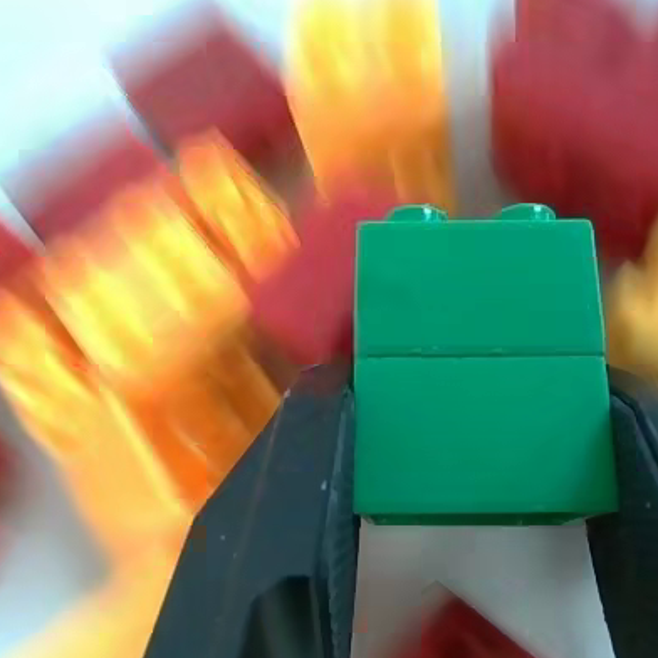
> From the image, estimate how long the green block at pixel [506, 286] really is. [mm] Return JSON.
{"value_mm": 30}
